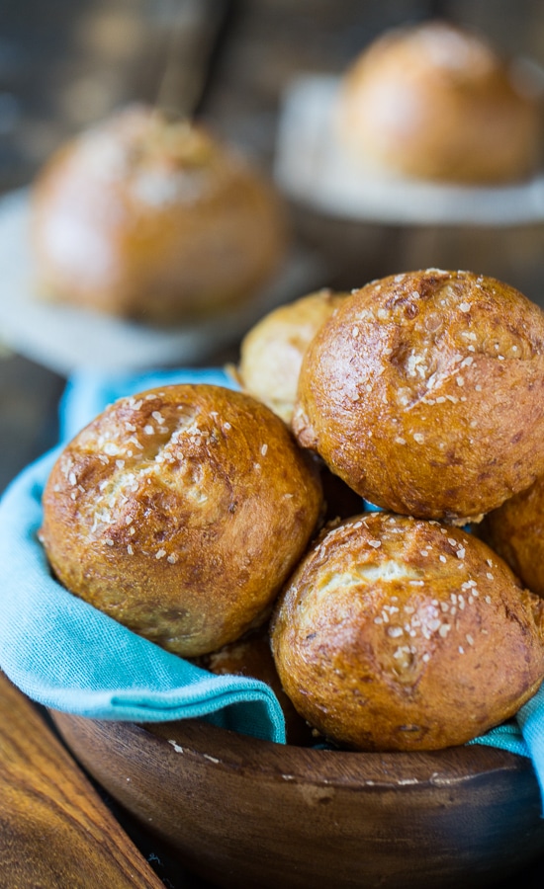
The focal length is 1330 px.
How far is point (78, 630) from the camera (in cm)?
37.0
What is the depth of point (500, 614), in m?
0.356
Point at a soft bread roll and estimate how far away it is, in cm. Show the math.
Position in the image: (181, 515)
Edge pixels: (50, 562), (314, 465)
Span in pixels = √((314 - 50)² + (562 - 465)²) = 281 px
Real span ≈ 7.9 cm
Distance = focal length · real span / span in pixels = 1330 · 7.9 / 281 = 37.4 cm
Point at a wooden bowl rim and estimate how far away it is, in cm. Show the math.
Position in the image: (293, 759)
Edge pixels: (59, 731), (534, 778)
Span in pixels = √((534 - 59)² + (778 - 731)²) = 477 px
Real span ≈ 12.5 cm
Distance = focal length · real span / span in pixels = 1330 · 12.5 / 477 = 34.9 cm
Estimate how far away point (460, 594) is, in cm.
35.3
